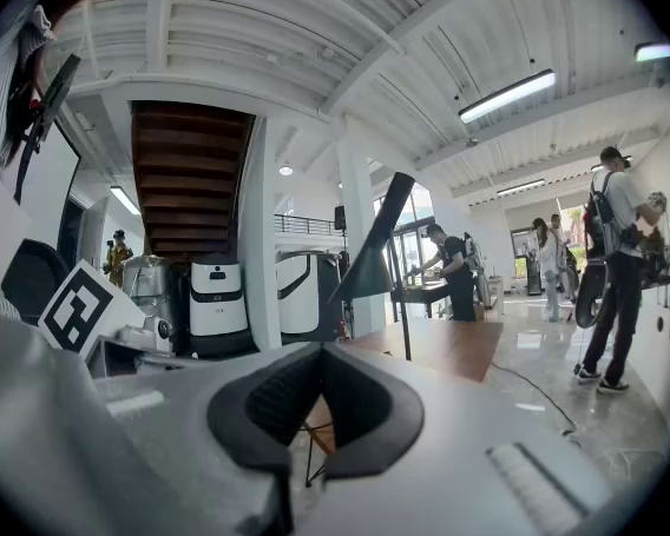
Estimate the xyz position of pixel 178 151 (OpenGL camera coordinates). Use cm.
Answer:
(-177.5, 131.7, -135.0)

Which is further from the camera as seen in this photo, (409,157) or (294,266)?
(409,157)

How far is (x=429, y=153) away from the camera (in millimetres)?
2453

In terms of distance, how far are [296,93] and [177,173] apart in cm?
168.2

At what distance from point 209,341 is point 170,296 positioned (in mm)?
665

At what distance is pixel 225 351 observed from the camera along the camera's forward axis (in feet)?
5.163

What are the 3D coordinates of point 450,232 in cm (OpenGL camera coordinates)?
(406.9, 119.7, -563.5)

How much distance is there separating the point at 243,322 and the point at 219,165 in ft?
6.185

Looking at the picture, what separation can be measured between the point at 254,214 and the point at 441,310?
8.425 ft

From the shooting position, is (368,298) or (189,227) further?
(189,227)

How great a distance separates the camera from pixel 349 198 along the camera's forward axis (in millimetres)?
1728

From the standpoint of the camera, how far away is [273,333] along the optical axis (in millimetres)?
1298

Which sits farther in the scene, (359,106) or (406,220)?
(406,220)

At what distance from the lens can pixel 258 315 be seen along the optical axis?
1499 millimetres

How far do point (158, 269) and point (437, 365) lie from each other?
2365mm

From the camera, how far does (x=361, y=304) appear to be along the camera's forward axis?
1649mm

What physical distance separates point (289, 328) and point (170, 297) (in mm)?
1356

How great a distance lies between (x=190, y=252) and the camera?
2292 millimetres

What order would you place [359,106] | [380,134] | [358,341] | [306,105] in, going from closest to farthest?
[358,341] → [306,105] → [359,106] → [380,134]

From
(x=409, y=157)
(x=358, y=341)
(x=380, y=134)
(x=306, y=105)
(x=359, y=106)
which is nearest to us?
(x=358, y=341)

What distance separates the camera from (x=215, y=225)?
2.216 m

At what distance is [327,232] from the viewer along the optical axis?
819.1cm

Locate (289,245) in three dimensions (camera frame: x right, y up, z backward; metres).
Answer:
(-1.869, 0.918, -7.115)
